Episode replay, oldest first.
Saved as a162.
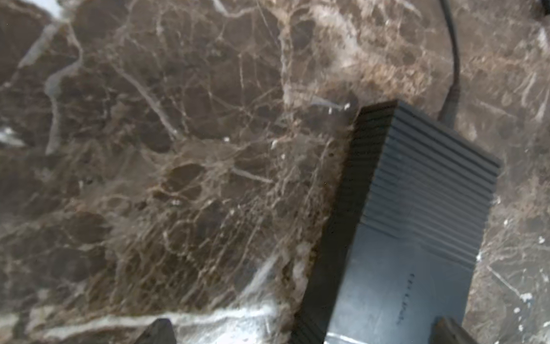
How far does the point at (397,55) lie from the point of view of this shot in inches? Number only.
6.3
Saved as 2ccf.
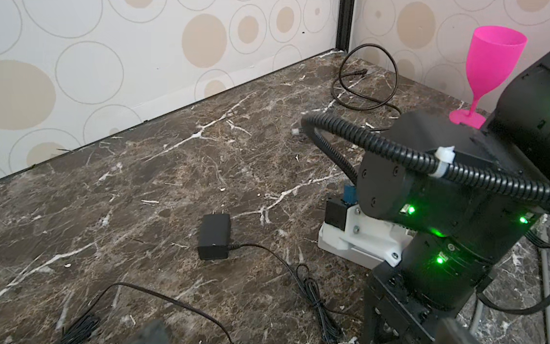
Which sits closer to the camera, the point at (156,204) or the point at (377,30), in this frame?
point at (156,204)
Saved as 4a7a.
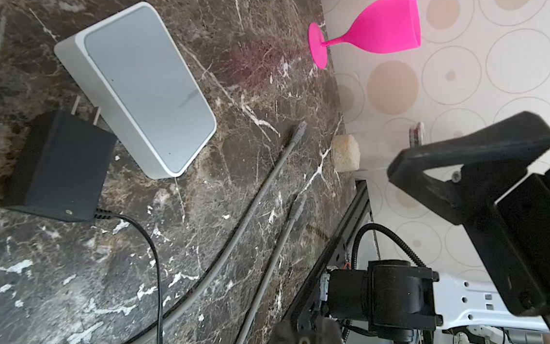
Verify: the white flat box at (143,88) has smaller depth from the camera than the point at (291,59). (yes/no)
Yes
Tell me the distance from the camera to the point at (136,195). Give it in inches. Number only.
9.5
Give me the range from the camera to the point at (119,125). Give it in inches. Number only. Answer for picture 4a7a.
8.7
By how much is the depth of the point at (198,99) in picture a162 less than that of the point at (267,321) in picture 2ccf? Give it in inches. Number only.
9.1
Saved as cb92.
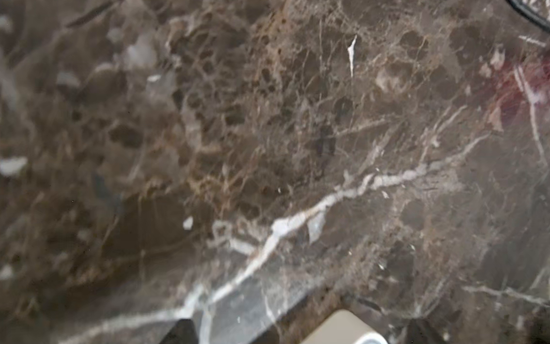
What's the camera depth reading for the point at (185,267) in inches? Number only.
5.1
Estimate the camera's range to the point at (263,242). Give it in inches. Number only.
5.5
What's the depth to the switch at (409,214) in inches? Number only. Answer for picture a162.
5.2
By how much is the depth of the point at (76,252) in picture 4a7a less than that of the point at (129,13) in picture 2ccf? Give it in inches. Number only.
14.7
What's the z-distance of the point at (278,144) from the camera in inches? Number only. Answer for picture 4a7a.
16.2
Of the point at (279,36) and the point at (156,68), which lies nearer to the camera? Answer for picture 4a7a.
point at (156,68)
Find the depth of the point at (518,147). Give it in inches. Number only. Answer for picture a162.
7.3
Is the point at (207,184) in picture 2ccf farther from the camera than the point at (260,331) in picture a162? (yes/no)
Yes
